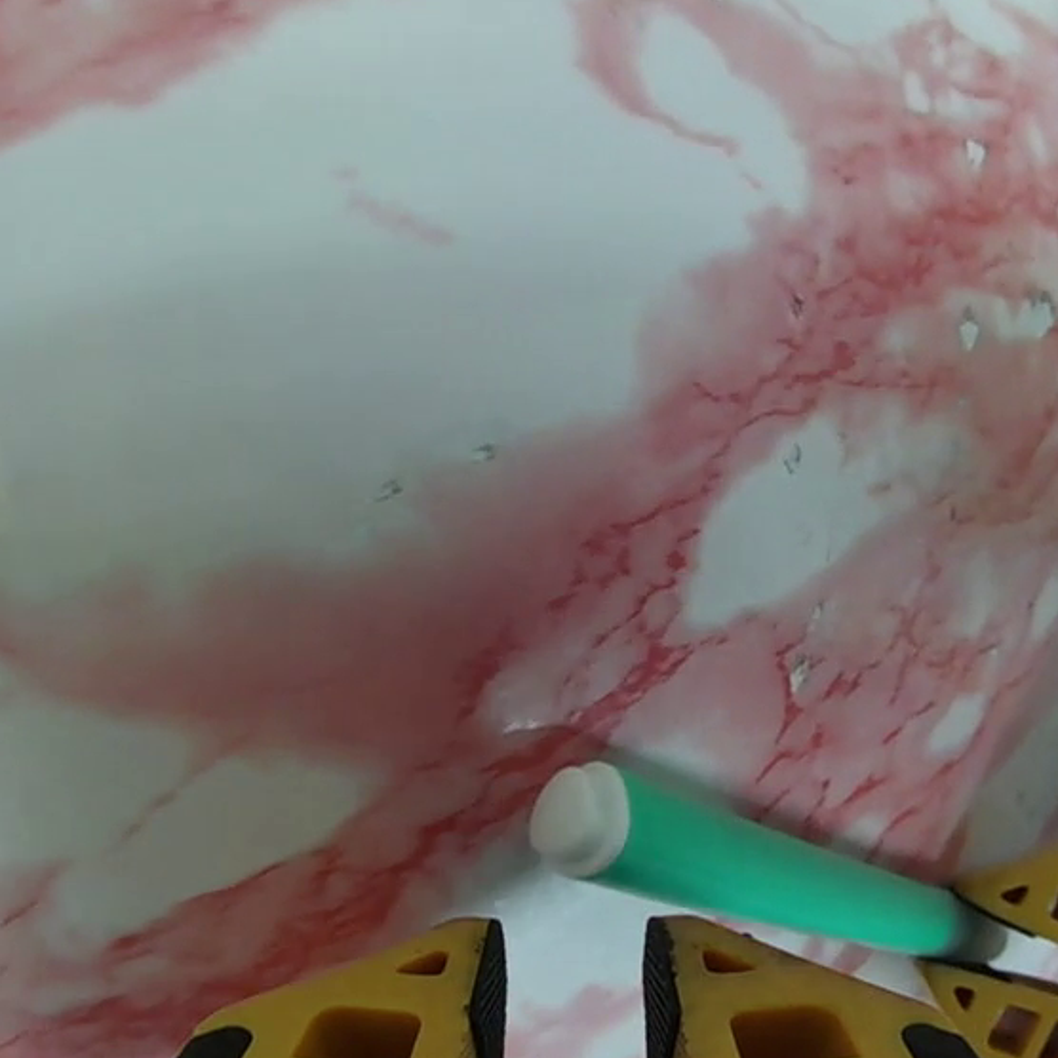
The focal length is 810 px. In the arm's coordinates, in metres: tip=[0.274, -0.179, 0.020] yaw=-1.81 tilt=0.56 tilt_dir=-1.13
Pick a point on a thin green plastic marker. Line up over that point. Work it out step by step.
Thin green plastic marker: at (611, 828)
Spot straight below the gripper: (540, 888)
Gap right in the picture ≈ 0.004 m
Gap up in the picture ≈ 0.014 m
Picture right, in the arm's axes = (cos(yaw), sin(yaw)) = (cos(-1.81), sin(-1.81)) = (-0.237, -0.972)
Picture up, in the arm's axes = (-sin(yaw), cos(yaw)) = (0.972, -0.237)
Move = gap right × picture right + gap up × picture up = 0.004 × (-0.237, -0.972) + 0.014 × (0.972, -0.237) = (0.013, -0.007) m
Goal = tip + move = (0.274, -0.179) + (0.013, -0.007) = (0.287, -0.186) m
Distance to move = √(0.013² + (-0.007)²) = 0.015 m
Lined up before moving (within 0.02 m)? 0.015 < 0.02, so yes
